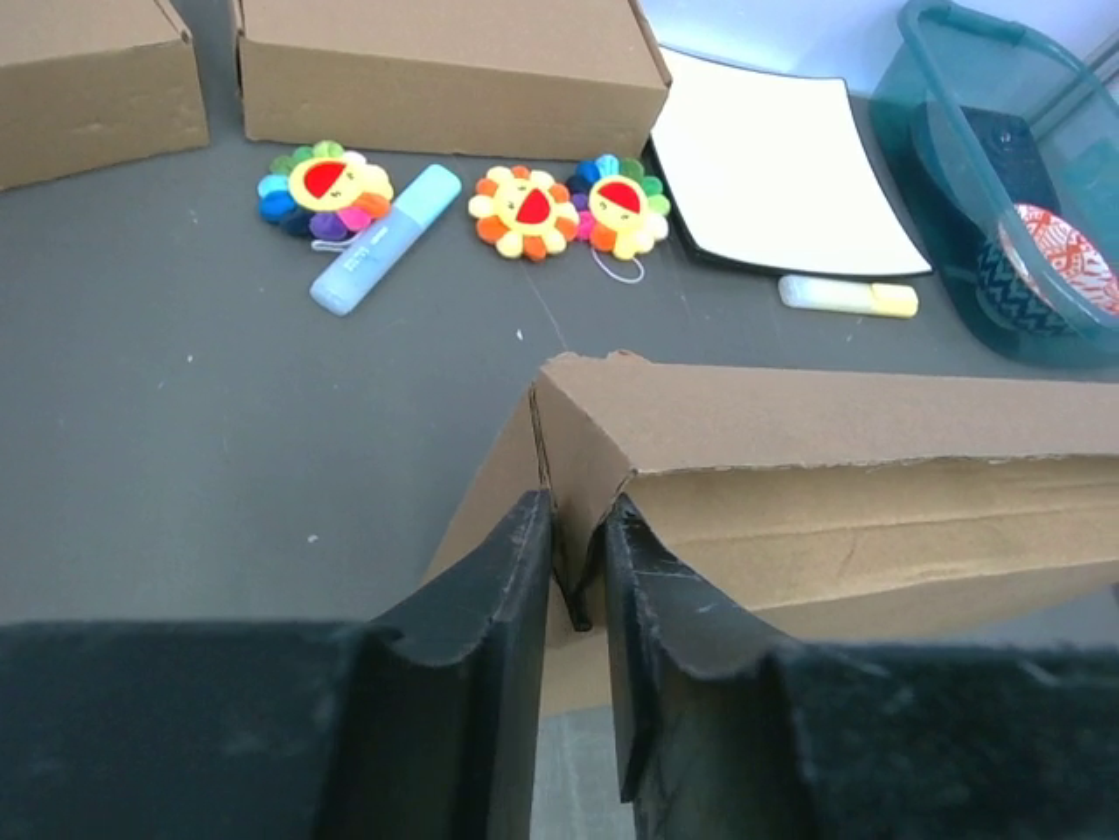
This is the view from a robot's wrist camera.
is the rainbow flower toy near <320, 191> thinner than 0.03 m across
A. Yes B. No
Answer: B.
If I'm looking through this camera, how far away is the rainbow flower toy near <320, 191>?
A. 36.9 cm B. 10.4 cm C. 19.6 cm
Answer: A.
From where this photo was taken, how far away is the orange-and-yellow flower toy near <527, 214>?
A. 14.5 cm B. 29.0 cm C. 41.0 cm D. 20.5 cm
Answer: C.
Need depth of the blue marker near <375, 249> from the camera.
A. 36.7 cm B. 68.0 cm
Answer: A.
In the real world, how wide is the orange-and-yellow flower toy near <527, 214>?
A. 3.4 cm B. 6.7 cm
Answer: B.
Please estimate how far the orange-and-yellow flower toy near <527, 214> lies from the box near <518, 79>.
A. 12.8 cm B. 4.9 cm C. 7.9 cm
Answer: C.
